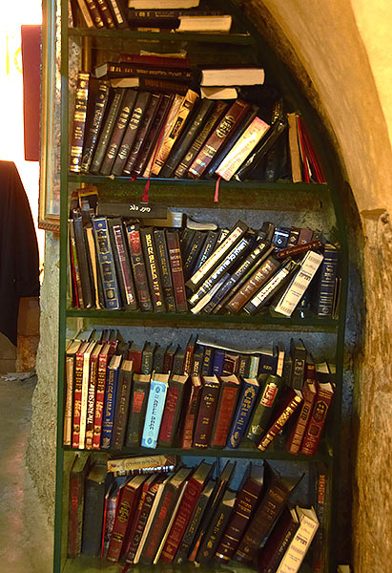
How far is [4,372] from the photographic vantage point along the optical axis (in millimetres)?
4703

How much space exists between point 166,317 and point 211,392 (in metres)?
0.31

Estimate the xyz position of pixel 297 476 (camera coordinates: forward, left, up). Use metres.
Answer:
(2.33, -0.41, -0.77)

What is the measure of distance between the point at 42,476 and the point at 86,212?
153cm

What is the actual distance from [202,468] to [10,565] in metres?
0.93

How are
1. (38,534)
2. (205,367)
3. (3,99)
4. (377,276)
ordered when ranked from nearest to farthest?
1. (377,276)
2. (205,367)
3. (38,534)
4. (3,99)

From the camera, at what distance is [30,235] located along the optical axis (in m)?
4.12

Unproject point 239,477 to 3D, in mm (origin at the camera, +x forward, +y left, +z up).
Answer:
(2346, -180, -780)

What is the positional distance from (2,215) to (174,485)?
269 centimetres

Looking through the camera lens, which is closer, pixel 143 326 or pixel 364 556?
pixel 364 556

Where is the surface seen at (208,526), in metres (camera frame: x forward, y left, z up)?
(2.12, -0.05, -0.89)

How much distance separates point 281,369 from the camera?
2084 millimetres

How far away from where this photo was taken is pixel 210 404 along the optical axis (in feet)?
6.61

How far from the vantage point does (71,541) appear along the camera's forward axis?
2139 millimetres

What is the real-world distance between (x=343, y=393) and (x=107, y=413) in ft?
3.01

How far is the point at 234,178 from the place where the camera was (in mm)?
1957

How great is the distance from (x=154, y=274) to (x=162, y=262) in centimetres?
5

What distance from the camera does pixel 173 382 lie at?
6.60 ft

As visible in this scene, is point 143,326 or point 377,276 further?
point 143,326

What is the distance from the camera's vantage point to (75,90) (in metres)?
1.93

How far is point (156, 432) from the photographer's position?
2039mm

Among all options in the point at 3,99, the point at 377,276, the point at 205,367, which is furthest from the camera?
the point at 3,99

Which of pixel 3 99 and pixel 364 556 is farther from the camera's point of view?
pixel 3 99
